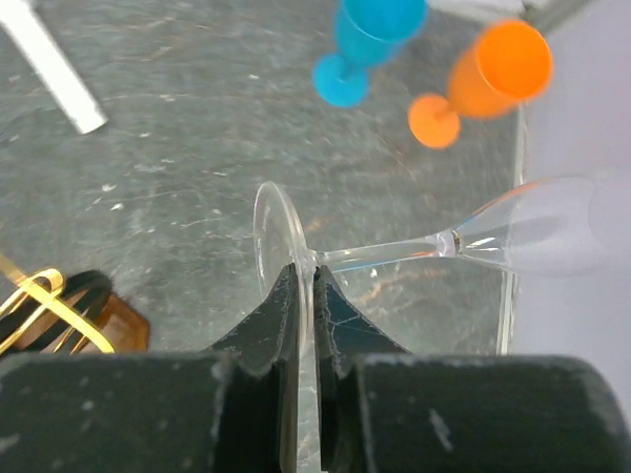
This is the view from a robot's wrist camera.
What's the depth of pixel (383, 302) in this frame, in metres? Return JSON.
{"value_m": 0.519}
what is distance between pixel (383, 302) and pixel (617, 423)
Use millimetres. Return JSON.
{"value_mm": 496}
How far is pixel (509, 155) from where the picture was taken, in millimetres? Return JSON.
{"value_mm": 580}
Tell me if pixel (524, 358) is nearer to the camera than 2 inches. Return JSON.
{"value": true}
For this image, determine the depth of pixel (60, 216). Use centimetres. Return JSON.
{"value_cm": 44.9}
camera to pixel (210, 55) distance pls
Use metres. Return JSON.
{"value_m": 0.502}
